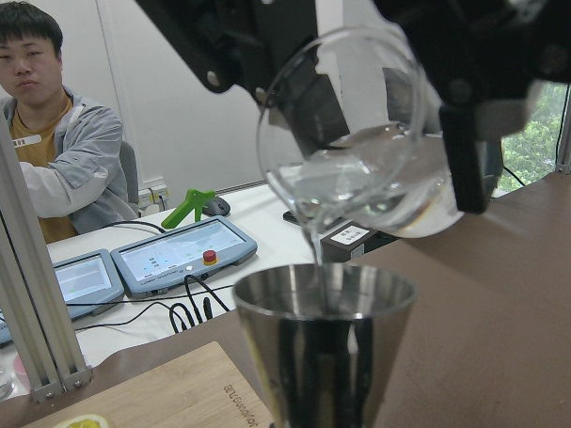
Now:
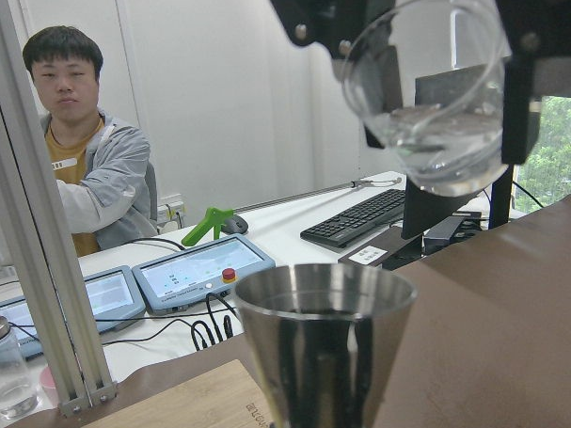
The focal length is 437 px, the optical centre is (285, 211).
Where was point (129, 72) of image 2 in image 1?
[106, 52]
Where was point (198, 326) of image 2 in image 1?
[176, 309]
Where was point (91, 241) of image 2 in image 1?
[67, 225]
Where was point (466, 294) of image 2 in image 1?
[446, 273]
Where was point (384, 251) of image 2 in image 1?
[366, 231]
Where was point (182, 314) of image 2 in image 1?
[162, 297]
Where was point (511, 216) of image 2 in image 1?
[493, 195]
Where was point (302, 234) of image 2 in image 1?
[284, 215]
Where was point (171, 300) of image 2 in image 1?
[151, 283]
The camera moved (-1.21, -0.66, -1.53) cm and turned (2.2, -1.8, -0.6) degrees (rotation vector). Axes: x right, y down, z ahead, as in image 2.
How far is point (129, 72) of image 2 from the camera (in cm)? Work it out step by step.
Same point in image 1: (106, 52)
Lens distortion: small
Corrected for the turn = (106, 52) rotated by (-2.2, 1.8, 0.6) degrees = (126, 71)
Shift in x = 126 - 129 = -3 px, too small to triangulate
Depth ~ 231.8 cm
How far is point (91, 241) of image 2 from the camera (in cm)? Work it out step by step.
Same point in image 1: (67, 225)
Lens distortion: small
Corrected for the turn = (67, 225) rotated by (-2.2, 1.8, 0.6) degrees = (83, 239)
Shift in x = 83 - 91 = -8 px, too small to triangulate
Depth ~ 126.6 cm
